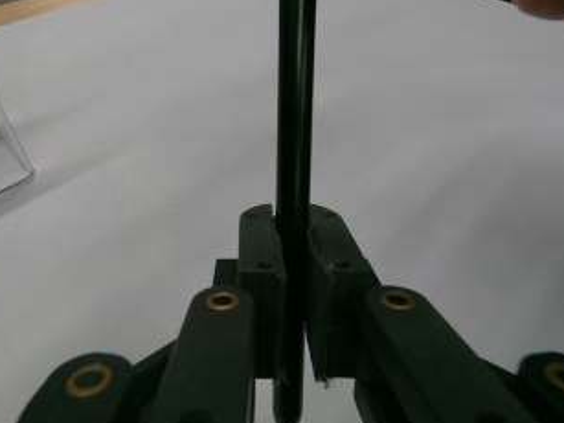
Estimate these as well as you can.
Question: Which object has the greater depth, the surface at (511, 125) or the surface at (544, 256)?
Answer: The surface at (511, 125) is further away.

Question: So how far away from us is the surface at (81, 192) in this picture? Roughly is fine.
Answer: Maybe 21 cm.

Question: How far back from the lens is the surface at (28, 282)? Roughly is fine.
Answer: I'd estimate 18 cm.

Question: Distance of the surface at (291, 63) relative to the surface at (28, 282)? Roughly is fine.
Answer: ~17 cm

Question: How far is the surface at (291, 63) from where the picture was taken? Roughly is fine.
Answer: 7 cm from the camera.

